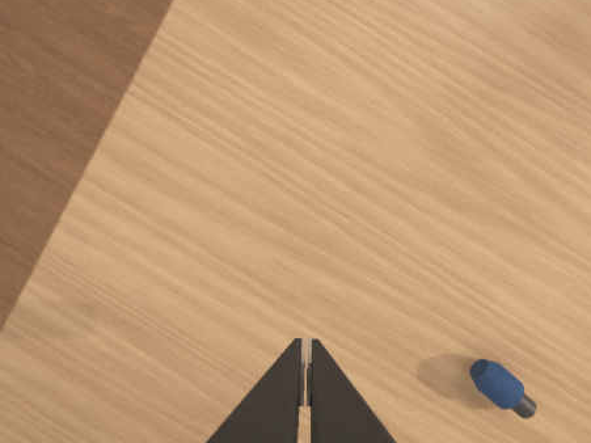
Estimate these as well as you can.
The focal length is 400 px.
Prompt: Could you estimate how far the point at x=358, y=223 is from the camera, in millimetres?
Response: Seen from the camera, the point at x=358, y=223 lies at a depth of 204 mm.

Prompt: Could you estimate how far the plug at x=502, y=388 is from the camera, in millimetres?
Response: Seen from the camera, the plug at x=502, y=388 lies at a depth of 194 mm.

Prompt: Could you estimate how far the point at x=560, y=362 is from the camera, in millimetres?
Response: Seen from the camera, the point at x=560, y=362 lies at a depth of 208 mm.

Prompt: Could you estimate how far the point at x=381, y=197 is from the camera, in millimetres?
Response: Seen from the camera, the point at x=381, y=197 lies at a depth of 201 mm.

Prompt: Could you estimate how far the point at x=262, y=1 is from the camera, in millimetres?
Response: Seen from the camera, the point at x=262, y=1 lies at a depth of 192 mm.

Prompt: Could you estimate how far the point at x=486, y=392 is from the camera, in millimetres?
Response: Seen from the camera, the point at x=486, y=392 lies at a depth of 197 mm.

